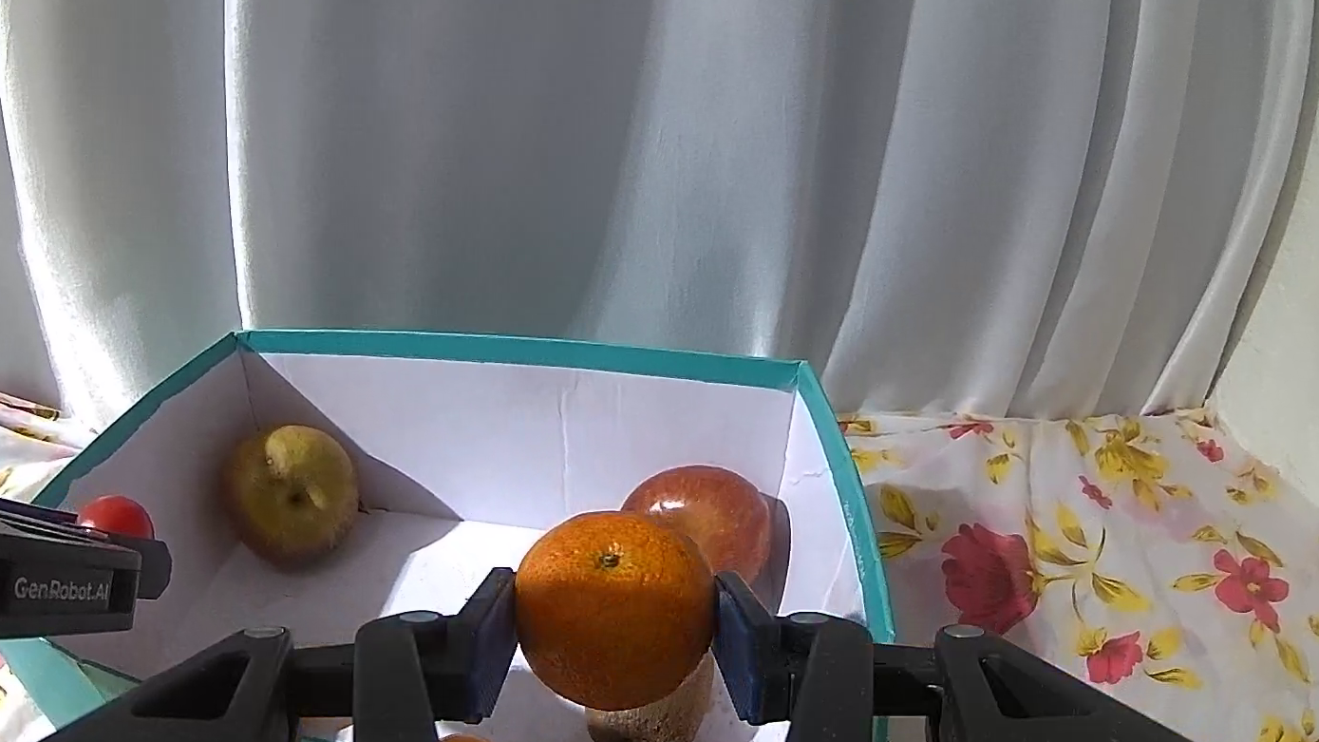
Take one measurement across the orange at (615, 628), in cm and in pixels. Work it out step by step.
Actual size ≈ 3.7 cm
Opposite edges: (615, 512), (615, 710)
Apparent size = 710 - 512 = 198 px
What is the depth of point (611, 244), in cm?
37.5
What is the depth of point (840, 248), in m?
0.378
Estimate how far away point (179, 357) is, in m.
0.362
